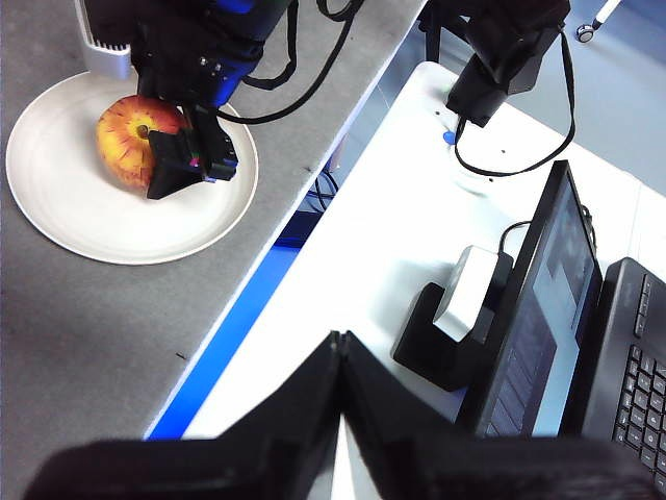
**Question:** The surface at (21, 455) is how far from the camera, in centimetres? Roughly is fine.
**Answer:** Approximately 32 centimetres.

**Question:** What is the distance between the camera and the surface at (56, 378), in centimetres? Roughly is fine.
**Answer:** Its depth is about 34 centimetres.

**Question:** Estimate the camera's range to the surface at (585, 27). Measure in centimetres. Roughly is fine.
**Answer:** I'd estimate 204 centimetres.

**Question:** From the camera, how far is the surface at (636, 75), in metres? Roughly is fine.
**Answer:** Roughly 2.05 metres from the viewpoint.

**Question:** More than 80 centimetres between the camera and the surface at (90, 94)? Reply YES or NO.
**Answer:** NO.

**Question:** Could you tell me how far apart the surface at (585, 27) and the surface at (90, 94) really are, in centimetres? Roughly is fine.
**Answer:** I'd say 221 centimetres.

